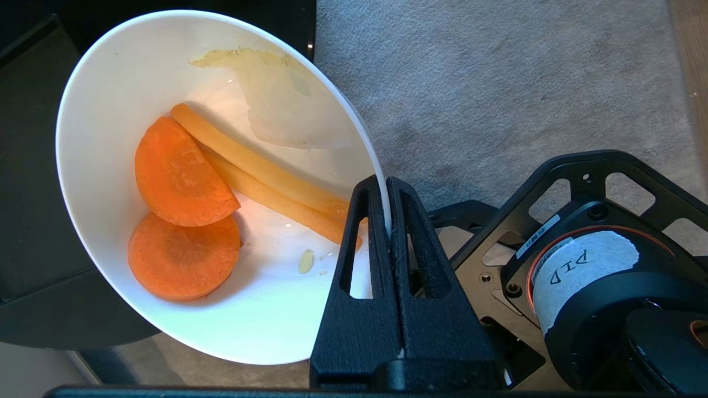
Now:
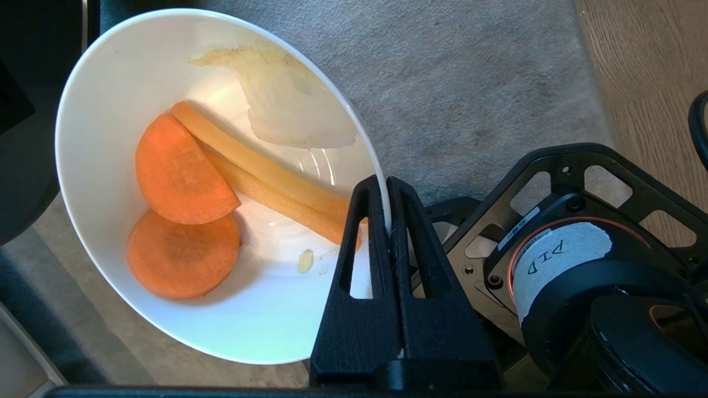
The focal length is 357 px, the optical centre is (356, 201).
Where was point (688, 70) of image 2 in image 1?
out of view
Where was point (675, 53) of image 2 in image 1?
out of view
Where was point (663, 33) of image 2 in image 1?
out of view
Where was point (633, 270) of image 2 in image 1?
moved
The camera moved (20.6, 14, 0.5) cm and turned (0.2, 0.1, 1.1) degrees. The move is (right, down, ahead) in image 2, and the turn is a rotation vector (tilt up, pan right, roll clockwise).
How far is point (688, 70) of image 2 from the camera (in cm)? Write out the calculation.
Same point in image 1: out of view, so can't triangulate
Estimated depth ≈ 63.6 cm
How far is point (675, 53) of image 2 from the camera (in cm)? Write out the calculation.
Same point in image 1: out of view, so can't triangulate
Estimated depth ≈ 63.0 cm
